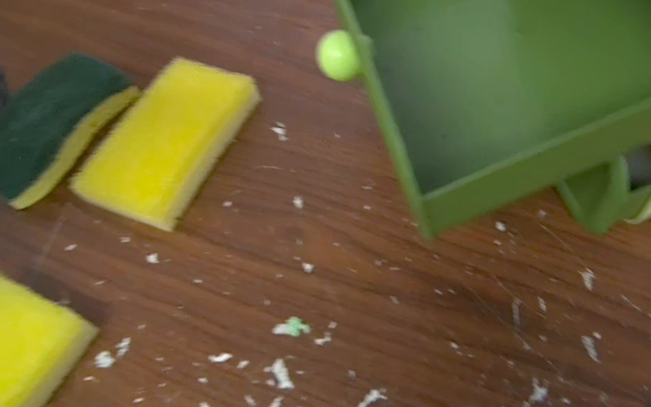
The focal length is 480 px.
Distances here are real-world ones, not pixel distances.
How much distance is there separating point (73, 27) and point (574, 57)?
47.0 cm

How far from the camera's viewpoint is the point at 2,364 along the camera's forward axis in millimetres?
290

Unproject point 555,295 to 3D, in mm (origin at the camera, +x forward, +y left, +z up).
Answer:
(275, -141, -52)

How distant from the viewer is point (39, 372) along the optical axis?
286mm

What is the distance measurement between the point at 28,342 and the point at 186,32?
29.1 cm

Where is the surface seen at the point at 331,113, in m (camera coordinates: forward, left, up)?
(0.386, -0.008, 0.069)

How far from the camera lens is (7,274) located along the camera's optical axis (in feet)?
1.14

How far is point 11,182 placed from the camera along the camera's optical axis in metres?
0.37

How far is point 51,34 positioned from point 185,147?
0.812 feet

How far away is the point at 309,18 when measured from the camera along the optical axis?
18.35 inches

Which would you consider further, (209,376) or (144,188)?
(144,188)

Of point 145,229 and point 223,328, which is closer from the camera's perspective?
point 223,328

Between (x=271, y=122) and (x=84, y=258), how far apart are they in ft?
0.51

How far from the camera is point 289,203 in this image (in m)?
0.34

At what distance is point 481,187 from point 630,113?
6.5cm

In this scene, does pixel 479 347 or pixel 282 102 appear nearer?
pixel 479 347

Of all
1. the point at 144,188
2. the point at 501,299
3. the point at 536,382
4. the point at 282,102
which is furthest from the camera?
the point at 282,102

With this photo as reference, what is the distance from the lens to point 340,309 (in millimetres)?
294

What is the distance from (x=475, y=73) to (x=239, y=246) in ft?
0.61

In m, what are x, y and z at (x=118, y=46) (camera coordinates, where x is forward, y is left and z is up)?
(0.473, 0.189, 0.139)

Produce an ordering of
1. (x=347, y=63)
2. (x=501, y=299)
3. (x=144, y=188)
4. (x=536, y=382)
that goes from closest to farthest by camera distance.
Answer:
(x=347, y=63), (x=536, y=382), (x=501, y=299), (x=144, y=188)

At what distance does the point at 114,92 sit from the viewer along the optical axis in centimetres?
40.2

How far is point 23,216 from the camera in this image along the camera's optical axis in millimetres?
373
